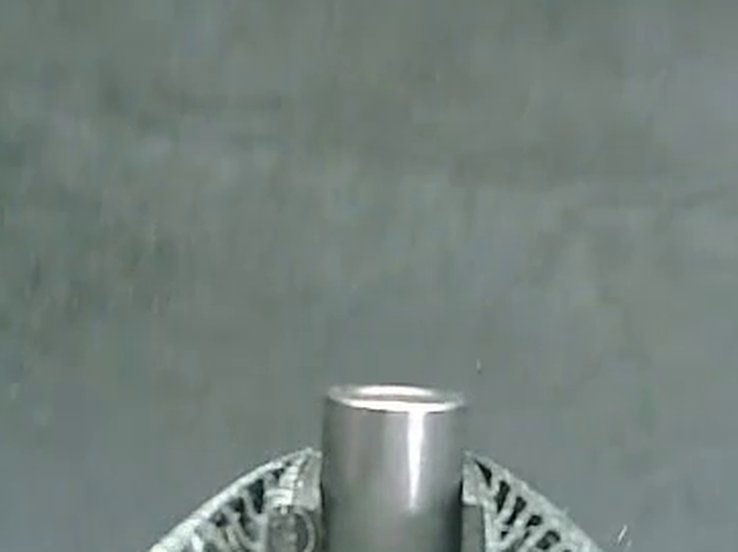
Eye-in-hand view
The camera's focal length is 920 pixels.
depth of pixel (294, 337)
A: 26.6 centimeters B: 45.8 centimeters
A: 26.6 centimeters

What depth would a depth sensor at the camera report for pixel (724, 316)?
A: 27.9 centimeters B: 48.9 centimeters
A: 27.9 centimeters

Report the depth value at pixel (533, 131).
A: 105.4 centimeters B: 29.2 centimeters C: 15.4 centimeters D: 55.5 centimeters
B: 29.2 centimeters

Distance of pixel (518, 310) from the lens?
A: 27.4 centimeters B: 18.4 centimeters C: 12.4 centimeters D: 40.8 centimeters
A: 27.4 centimeters

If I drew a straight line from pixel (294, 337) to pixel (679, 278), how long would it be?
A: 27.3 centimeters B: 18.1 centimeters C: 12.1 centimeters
C: 12.1 centimeters

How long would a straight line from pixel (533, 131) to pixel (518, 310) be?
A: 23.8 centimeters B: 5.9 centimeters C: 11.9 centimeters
B: 5.9 centimeters

